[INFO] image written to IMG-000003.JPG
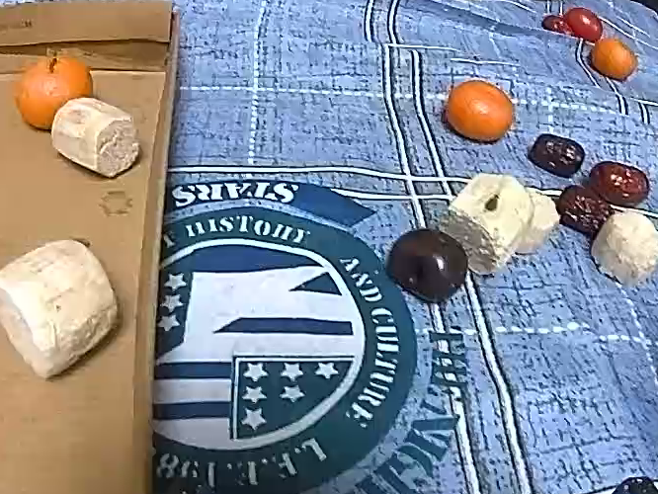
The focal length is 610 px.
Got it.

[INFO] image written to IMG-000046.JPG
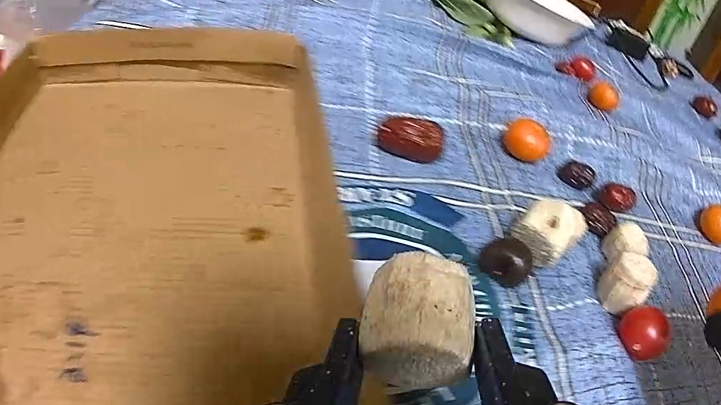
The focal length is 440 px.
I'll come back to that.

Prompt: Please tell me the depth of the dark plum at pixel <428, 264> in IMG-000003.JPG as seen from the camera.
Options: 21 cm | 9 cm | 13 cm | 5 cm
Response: 21 cm

